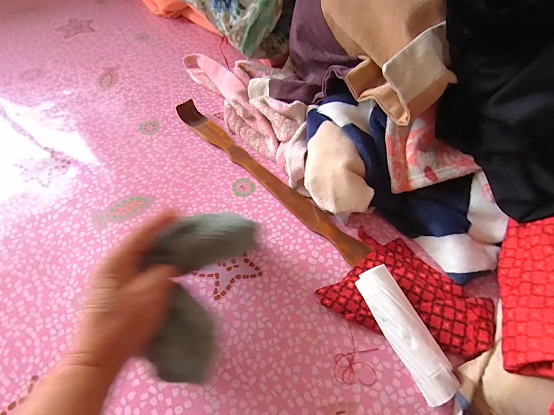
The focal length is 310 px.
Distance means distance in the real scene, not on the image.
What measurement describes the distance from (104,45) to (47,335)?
0.572 meters

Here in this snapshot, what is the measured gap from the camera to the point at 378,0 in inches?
13.96

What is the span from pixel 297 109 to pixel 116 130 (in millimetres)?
294

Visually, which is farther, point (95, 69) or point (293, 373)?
point (95, 69)

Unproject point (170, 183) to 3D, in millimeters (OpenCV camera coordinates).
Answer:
(-153, -34, 450)

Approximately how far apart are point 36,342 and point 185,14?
0.696 metres

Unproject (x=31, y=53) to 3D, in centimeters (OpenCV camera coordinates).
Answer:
(-47.9, -30.0, 61.1)

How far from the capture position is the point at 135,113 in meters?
0.528

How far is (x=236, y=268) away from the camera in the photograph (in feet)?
1.252

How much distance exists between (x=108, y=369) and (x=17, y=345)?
0.197 metres

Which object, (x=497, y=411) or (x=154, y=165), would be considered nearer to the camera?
(x=497, y=411)

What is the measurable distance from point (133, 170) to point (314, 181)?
10.49 inches

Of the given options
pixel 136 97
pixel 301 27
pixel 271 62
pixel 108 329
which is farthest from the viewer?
pixel 271 62

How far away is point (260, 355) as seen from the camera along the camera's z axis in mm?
327

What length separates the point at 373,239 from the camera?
1.325 ft

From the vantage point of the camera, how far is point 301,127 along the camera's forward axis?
430 mm

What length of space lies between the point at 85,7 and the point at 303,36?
0.601 meters

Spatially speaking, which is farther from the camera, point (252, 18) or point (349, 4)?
point (252, 18)

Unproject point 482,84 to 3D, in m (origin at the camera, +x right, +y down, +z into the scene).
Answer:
(0.209, -0.125, 0.319)

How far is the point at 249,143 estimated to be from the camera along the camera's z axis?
0.493 m

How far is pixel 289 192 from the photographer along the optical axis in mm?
436

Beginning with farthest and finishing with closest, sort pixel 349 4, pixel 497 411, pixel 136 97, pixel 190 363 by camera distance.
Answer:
pixel 136 97 > pixel 349 4 > pixel 497 411 > pixel 190 363

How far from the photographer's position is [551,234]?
0.306 m
